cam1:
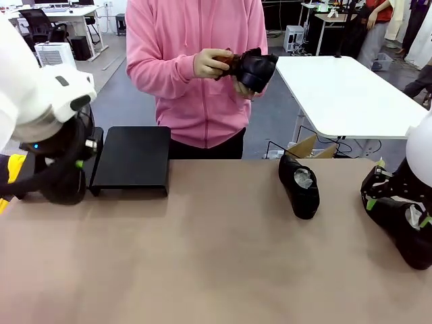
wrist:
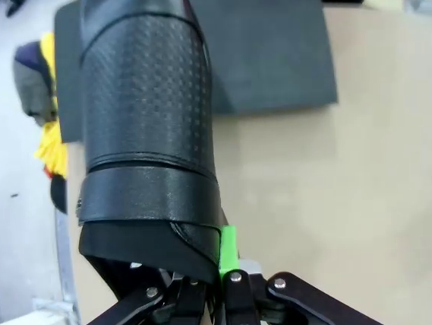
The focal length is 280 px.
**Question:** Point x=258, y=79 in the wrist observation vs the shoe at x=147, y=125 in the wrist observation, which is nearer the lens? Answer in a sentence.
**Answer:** Comparing point x=258, y=79 in the wrist observation with the shoe at x=147, y=125 in the wrist observation, the nearer to the camera is the shoe at x=147, y=125 in the wrist observation.

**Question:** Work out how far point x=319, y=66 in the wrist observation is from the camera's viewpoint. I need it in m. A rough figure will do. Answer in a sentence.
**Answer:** Along the camera's viewing axis, point x=319, y=66 in the wrist observation is 0.34 m out.

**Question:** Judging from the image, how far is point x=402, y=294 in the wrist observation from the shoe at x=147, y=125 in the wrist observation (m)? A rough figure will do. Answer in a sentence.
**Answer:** Measured point to point, point x=402, y=294 in the wrist observation and the shoe at x=147, y=125 in the wrist observation are 0.47 m apart.

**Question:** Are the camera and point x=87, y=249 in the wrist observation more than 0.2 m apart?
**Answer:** no

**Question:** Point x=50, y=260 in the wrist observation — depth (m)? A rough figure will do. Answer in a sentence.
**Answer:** The distance from the camera to point x=50, y=260 in the wrist observation comes out to 1.45 m.

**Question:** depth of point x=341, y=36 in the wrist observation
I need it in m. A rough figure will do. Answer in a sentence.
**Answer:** Seen from the camera, point x=341, y=36 in the wrist observation lies at a depth of 0.42 m.

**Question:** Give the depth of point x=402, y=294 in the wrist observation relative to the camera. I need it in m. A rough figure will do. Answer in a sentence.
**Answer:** The distance between the lens and point x=402, y=294 in the wrist observation is 0.34 m.

